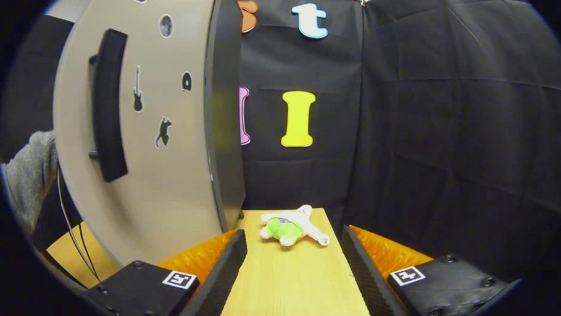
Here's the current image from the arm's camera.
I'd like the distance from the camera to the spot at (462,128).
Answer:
~44.0 centimeters
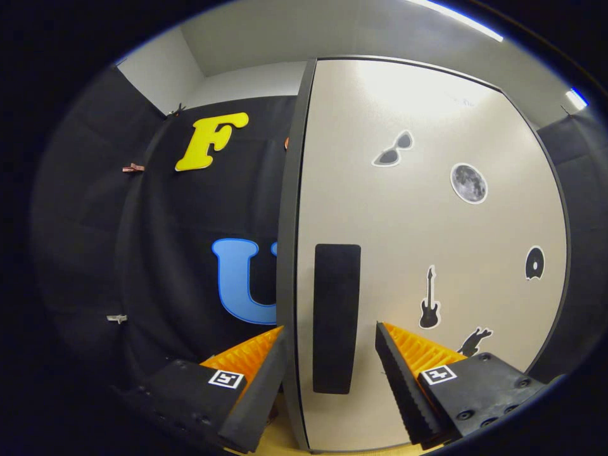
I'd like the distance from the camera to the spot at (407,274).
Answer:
~14.4 centimeters
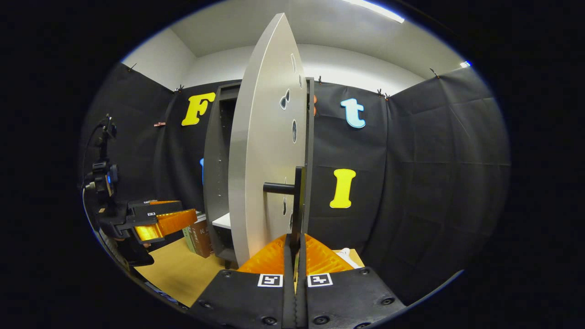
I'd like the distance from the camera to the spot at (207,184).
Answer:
~44.7 centimeters
